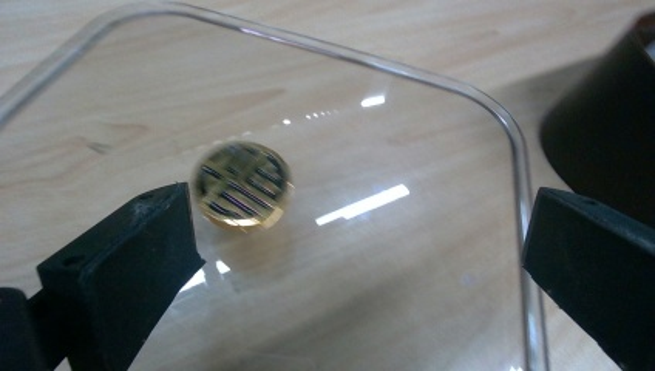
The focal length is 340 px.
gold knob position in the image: (243, 186)
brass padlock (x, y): brass padlock not visible
